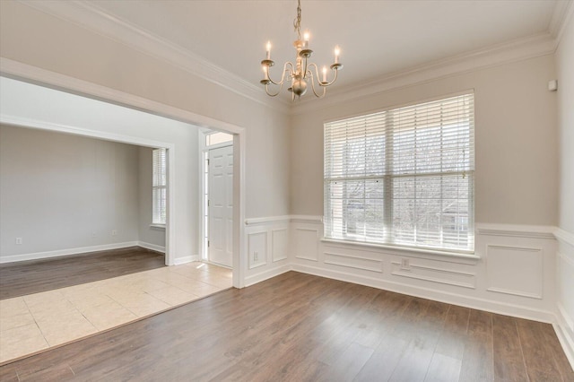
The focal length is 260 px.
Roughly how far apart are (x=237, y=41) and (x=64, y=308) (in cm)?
358

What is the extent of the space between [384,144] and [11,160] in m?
6.98

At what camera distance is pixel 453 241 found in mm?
3119

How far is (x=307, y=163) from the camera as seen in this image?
4.39m

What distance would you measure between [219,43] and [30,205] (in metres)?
5.58

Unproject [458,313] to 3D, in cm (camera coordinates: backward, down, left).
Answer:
(-284, 134, -187)

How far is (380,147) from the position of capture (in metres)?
3.66

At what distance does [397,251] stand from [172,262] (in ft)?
13.0

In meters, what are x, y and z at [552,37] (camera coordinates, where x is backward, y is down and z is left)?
(-2.55, -1.51, -2.61)

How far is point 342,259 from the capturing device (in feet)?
13.0

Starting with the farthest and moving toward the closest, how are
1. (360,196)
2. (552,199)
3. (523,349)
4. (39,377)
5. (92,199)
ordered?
(92,199) → (360,196) → (552,199) → (523,349) → (39,377)

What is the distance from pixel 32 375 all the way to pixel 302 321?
7.02 ft

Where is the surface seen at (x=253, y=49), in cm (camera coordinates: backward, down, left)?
(-288, -156, 37)

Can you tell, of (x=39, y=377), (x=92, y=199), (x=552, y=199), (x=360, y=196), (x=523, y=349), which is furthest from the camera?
(x=92, y=199)

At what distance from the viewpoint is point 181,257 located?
509 centimetres

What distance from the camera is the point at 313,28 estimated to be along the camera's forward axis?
2508mm

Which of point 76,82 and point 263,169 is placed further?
point 263,169

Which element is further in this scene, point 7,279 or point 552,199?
point 7,279

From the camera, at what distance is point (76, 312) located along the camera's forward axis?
290 cm

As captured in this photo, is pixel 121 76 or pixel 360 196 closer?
pixel 121 76

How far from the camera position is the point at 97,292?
351 centimetres

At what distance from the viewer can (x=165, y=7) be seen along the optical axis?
2234 mm

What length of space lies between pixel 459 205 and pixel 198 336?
124 inches
